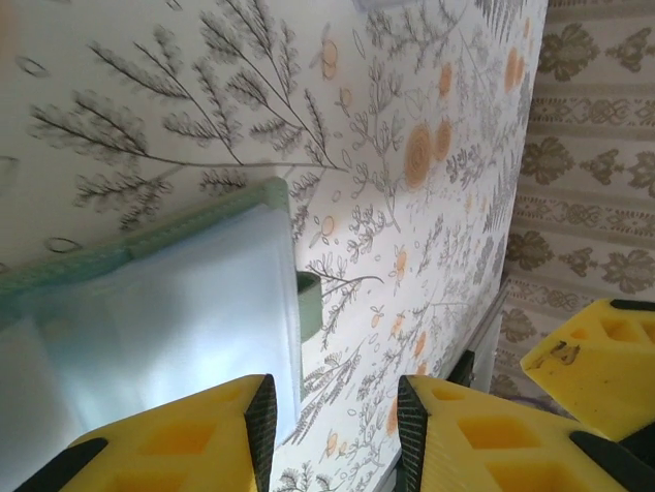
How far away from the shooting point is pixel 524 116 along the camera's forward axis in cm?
48.0

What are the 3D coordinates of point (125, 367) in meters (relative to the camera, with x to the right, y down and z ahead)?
(-0.048, 0.029, 0.095)

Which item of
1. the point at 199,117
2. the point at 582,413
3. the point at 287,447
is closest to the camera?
the point at 199,117

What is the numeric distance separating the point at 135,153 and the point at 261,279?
51 millimetres

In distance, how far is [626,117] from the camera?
50.0 centimetres

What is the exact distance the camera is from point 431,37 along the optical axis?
8.81 inches

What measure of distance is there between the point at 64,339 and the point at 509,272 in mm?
663

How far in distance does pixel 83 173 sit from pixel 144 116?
20mm

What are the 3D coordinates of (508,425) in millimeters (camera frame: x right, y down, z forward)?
(31, 31, 68)

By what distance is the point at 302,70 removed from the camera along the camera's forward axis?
143 mm

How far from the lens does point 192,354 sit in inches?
4.34

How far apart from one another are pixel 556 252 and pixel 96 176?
64.0 cm

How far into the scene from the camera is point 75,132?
88mm

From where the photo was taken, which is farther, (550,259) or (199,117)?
(550,259)

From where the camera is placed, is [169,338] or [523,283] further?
[523,283]

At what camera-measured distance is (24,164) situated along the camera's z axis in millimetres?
81

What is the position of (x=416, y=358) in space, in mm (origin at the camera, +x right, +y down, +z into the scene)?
(74, 93, 332)

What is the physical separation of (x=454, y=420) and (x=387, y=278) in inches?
7.07

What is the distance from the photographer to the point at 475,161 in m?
0.35

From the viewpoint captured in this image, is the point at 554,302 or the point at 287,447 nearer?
the point at 287,447

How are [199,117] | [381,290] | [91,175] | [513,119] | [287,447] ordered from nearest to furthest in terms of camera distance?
[91,175], [199,117], [287,447], [381,290], [513,119]

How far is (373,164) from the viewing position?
0.20m

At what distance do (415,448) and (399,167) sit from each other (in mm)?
171
